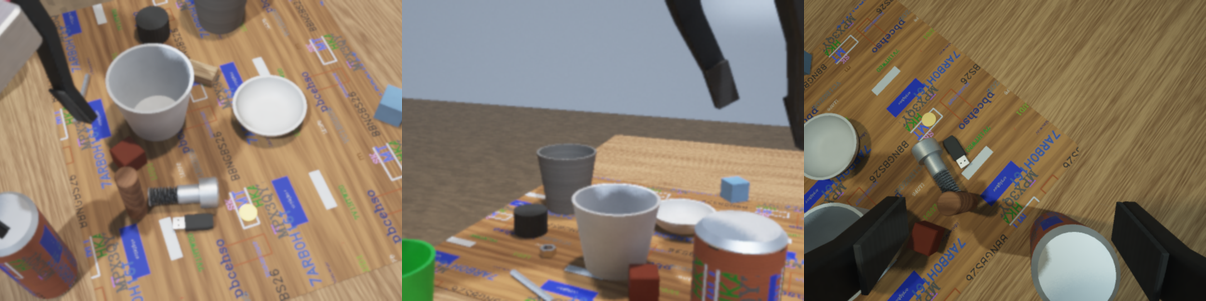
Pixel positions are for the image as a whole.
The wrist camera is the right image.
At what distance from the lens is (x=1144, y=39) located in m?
0.310

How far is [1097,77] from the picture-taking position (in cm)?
30.7

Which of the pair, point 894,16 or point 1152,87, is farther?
point 894,16

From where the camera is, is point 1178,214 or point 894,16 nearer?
point 1178,214

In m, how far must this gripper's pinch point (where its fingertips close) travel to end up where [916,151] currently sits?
0.203

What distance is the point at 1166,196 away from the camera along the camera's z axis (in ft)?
0.903

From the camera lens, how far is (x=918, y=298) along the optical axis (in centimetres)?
27.9

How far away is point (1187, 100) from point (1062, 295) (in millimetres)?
272

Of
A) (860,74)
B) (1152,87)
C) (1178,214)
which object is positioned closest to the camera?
(1178,214)

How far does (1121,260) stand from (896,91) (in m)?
0.335

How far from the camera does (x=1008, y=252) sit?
0.280 metres

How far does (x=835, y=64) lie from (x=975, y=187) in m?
0.258

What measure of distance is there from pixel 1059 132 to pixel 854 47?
0.300 metres

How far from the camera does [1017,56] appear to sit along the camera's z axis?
322 millimetres

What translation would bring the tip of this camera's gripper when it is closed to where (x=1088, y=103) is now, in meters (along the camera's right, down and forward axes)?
(0.098, -0.084, 0.198)

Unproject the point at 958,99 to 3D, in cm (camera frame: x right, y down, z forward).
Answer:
(-5.9, -6.5, 31.7)

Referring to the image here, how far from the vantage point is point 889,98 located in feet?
1.071

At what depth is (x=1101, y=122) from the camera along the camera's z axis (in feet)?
0.973

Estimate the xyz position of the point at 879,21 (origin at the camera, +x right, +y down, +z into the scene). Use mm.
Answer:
(-175, -179, 349)

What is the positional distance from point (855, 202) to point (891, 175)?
0.176 ft

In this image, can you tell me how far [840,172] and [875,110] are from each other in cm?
8.7

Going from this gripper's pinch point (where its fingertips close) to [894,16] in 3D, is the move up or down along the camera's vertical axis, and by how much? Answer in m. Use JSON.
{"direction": "up", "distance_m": 0.214}

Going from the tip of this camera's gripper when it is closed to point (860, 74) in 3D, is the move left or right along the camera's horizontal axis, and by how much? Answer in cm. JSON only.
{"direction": "left", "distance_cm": 19.5}

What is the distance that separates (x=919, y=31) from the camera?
1.115 feet

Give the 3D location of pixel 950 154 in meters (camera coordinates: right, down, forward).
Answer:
(-0.064, 0.005, 0.295)

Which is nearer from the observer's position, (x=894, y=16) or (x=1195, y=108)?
(x=1195, y=108)

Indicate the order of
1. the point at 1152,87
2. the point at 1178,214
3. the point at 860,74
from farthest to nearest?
the point at 860,74 → the point at 1152,87 → the point at 1178,214
